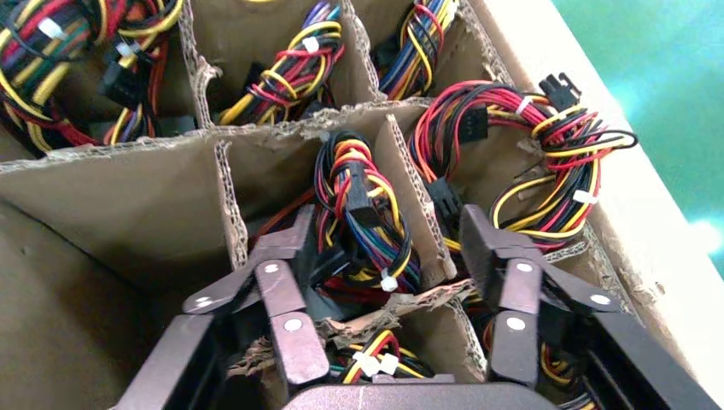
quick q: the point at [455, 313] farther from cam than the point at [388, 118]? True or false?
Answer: False.
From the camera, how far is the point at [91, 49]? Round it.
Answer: Roughly 0.14 meters.
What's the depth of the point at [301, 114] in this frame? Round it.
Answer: Roughly 0.19 meters.
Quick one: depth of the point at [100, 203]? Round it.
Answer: Roughly 0.17 meters.
